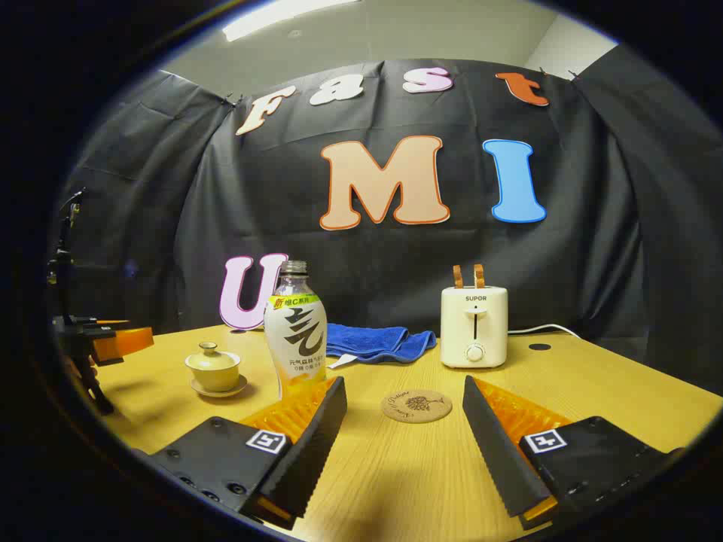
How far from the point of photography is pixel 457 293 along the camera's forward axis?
447mm

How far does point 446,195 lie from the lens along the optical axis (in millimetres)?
719

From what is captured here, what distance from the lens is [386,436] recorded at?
23.6 centimetres

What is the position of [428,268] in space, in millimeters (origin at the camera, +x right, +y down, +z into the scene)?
(211, -10, 740)

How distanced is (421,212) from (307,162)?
21.12 inches

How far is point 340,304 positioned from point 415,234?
0.37 meters

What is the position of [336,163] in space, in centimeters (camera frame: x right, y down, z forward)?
(-11.1, -45.1, 82.5)

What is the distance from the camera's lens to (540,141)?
588 mm

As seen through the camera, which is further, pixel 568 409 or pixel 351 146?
pixel 351 146

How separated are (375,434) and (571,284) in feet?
2.52

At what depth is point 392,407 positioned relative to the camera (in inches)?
12.33

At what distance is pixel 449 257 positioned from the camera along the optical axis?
71.8cm

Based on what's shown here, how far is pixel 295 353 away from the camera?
0.835ft

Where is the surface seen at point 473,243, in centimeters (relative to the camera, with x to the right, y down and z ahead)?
(34.8, -10.1, 69.6)

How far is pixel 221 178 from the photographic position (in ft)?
3.43

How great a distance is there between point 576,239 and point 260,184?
1277mm

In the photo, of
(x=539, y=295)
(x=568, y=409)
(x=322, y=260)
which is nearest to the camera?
(x=568, y=409)

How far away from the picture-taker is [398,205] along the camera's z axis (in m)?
0.77

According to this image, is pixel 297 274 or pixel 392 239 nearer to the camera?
pixel 297 274

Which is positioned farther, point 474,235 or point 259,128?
point 259,128

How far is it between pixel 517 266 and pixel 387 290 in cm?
43.0

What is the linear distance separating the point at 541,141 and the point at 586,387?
35.88 inches

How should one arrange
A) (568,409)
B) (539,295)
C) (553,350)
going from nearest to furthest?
(568,409)
(553,350)
(539,295)
